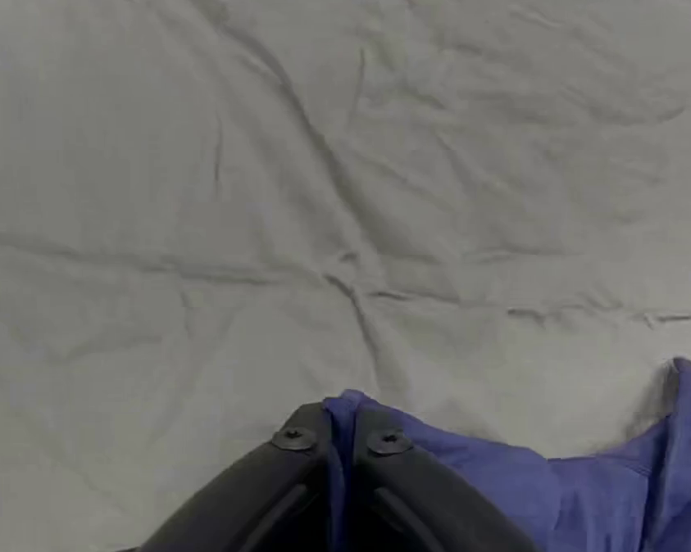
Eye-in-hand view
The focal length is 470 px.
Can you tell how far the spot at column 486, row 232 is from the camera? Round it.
I'd estimate 25 cm.

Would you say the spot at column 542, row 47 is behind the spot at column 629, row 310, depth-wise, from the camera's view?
Yes

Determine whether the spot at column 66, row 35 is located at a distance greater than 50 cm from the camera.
No

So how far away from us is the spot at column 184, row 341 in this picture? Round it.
Approximately 20 cm.

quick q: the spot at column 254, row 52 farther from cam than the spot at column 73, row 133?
Yes

